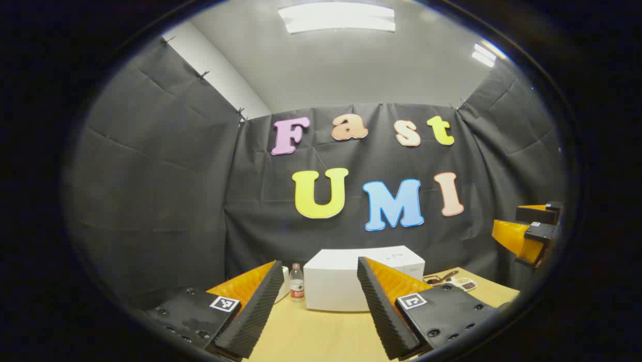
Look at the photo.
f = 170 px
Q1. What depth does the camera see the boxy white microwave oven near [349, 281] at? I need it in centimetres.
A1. 47.3 centimetres

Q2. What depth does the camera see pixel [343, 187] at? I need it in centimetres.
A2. 98.5 centimetres

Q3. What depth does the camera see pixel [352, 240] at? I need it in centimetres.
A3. 86.9 centimetres

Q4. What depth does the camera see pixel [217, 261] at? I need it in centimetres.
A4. 78.3 centimetres

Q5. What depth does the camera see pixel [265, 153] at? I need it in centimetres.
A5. 118.5 centimetres

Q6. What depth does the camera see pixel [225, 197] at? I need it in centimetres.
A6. 101.8 centimetres

